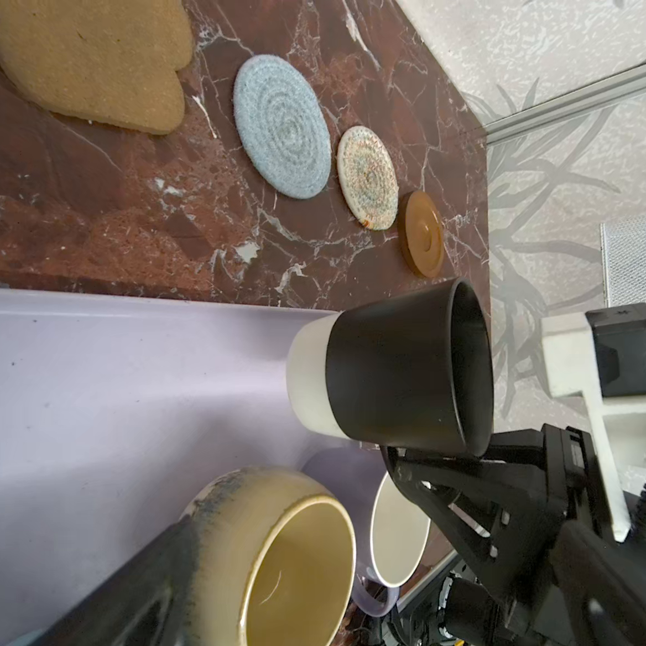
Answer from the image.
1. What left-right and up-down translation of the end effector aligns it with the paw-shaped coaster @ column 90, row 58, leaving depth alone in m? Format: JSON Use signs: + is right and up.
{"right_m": -0.153, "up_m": 0.121}
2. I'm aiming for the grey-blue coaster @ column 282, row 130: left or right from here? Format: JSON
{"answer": "left"}
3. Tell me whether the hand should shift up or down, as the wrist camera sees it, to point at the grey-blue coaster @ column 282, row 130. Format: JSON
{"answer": "up"}
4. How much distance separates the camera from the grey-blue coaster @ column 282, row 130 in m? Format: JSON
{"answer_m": 0.314}
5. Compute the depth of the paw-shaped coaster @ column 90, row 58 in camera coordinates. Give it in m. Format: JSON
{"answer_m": 0.205}
